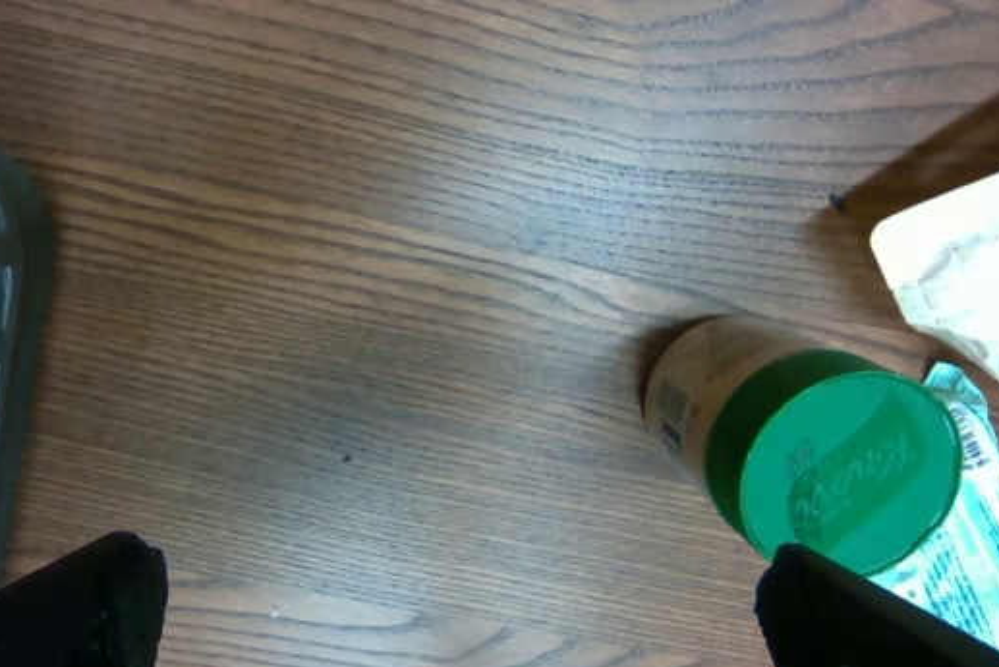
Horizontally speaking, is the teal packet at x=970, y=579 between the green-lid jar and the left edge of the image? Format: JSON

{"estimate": "no"}

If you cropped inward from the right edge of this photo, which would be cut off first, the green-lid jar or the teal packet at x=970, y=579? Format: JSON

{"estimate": "the teal packet"}

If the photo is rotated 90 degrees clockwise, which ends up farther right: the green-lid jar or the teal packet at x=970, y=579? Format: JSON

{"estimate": "the green-lid jar"}

